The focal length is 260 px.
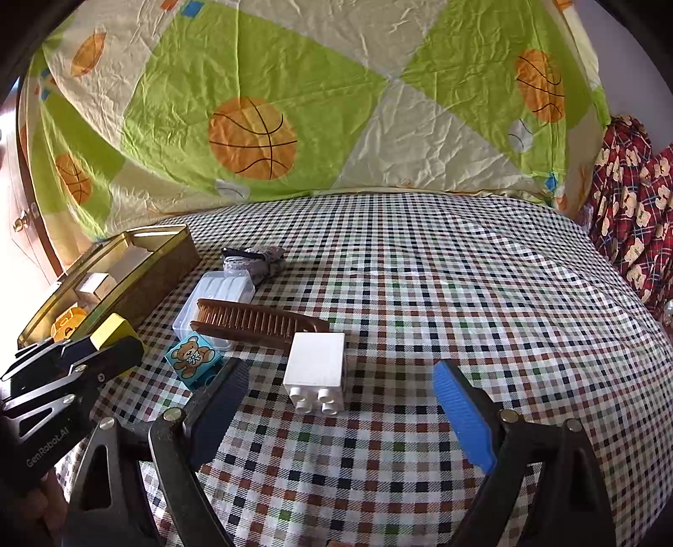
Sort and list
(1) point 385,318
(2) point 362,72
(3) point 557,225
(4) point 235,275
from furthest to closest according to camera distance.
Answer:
(3) point 557,225 > (2) point 362,72 > (4) point 235,275 > (1) point 385,318

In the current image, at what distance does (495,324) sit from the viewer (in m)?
0.19

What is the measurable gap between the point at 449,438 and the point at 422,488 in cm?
3.5

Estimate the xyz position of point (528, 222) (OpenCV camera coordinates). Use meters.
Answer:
(0.304, -0.108, 0.323)

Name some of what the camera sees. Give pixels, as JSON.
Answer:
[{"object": "red patterned fabric", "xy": [631, 202]}]

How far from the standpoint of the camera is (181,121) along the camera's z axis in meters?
0.32

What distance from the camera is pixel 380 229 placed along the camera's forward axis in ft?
1.09

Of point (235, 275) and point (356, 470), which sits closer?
point (356, 470)

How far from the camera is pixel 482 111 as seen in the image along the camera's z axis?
314mm

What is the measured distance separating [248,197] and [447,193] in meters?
0.37

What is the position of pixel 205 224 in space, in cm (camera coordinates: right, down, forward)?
(-24.0, -11.7, 41.0)

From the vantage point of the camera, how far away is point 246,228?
0.37m

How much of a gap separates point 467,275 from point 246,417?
23.4 cm

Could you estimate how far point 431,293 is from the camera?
22.5 centimetres

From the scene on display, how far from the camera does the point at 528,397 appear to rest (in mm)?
130

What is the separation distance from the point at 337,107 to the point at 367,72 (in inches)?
3.12

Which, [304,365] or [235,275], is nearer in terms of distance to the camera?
[304,365]

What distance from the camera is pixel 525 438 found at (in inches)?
2.13
